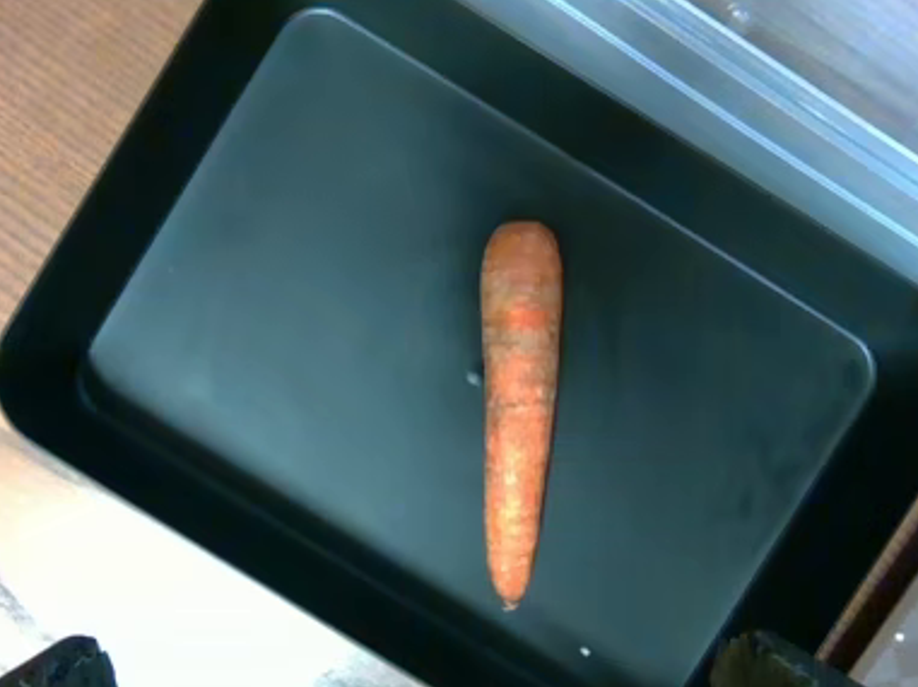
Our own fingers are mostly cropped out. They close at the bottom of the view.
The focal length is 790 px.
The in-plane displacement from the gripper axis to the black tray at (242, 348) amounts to 0.059 metres left and 0.034 metres down.
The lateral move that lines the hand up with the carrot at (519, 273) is 0.036 metres right.
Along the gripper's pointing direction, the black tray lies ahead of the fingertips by 0.188 metres.
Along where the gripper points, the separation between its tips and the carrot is 0.174 metres.
